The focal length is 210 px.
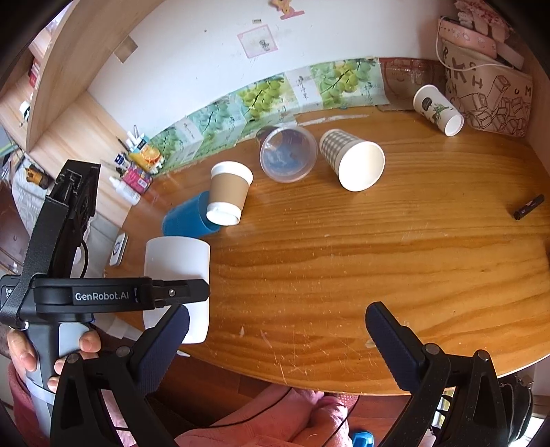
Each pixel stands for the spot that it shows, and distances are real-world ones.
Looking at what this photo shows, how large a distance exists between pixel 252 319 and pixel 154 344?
18.9 cm

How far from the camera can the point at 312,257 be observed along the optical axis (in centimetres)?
25.8

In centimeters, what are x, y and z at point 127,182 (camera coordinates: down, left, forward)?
(-19.7, 48.9, 54.0)

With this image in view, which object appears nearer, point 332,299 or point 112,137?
point 332,299

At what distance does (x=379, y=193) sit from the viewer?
0.852ft

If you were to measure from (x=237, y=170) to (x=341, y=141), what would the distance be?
6.35 inches

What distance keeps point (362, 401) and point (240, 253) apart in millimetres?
864

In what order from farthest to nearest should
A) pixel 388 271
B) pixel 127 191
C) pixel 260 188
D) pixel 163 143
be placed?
pixel 163 143, pixel 127 191, pixel 260 188, pixel 388 271

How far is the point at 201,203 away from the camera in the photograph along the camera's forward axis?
30.7cm

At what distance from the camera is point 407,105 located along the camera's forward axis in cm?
31.6

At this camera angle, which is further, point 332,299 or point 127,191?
point 127,191

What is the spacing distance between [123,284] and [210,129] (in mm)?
588

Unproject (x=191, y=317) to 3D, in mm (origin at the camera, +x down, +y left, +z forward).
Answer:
(59, 70, 152)

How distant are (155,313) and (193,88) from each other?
1.794ft

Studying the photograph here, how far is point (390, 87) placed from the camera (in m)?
0.337

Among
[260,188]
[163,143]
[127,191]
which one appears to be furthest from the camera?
[163,143]

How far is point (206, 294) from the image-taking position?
16.1 centimetres

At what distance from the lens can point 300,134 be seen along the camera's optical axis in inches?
11.53

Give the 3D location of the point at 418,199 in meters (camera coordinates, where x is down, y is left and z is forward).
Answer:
(-0.057, -0.185, 0.232)

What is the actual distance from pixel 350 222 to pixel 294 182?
0.120 m

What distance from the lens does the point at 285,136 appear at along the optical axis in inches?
11.83

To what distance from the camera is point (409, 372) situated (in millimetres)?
59

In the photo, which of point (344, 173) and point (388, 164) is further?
point (388, 164)
